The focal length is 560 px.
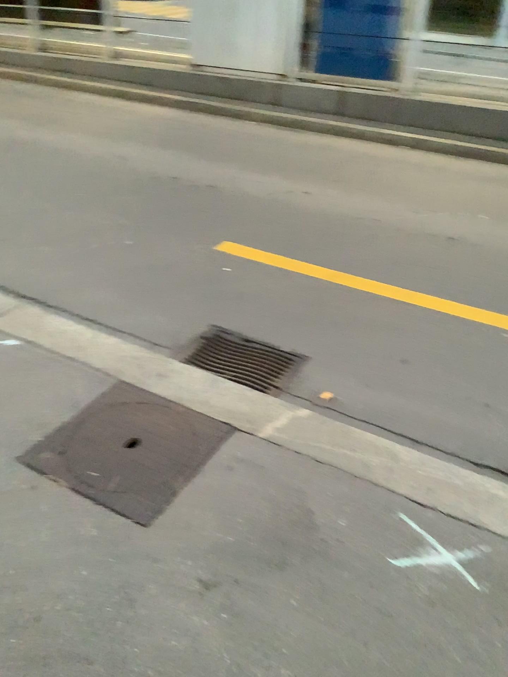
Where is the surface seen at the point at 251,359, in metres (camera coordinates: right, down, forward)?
(-0.01, 0.13, 2.59)

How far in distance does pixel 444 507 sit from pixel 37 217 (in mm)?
3352

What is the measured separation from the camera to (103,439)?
1948 mm

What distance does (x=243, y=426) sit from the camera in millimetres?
2049

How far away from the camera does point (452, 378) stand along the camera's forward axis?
252 centimetres

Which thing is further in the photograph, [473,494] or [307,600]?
[473,494]

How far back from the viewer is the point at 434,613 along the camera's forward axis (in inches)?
57.0

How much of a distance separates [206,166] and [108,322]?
2.57m

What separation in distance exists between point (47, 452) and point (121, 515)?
398 mm

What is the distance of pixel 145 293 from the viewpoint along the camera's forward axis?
120 inches

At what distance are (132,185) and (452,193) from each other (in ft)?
8.68

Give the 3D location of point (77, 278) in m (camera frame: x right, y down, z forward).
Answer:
(-1.00, -0.30, 3.17)

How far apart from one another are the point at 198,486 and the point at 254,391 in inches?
22.7

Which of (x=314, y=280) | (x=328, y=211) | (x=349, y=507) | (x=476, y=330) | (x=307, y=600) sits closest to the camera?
(x=307, y=600)

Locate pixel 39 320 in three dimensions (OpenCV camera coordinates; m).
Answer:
(-1.02, -0.05, 2.69)

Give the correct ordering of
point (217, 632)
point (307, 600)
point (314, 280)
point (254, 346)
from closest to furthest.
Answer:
1. point (217, 632)
2. point (307, 600)
3. point (254, 346)
4. point (314, 280)

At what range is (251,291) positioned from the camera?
3.13 m

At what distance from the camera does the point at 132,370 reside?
2.30 meters

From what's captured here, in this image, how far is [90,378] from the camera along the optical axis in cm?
222

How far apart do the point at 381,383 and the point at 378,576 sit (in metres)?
1.06

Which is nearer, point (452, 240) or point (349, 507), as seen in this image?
point (349, 507)

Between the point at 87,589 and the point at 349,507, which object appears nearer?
the point at 87,589

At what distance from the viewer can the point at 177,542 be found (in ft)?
5.18
